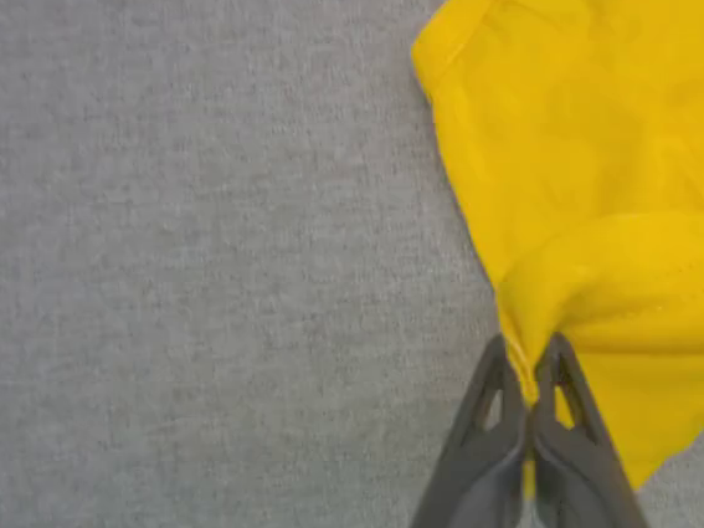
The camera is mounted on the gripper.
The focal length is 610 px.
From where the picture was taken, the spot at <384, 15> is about 18.7 cm away.
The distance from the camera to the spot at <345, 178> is 17.7 cm.
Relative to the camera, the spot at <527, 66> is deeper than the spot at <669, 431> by 3.1 cm.
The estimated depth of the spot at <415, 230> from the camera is 17.2 cm.
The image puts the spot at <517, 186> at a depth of 16.6 cm.
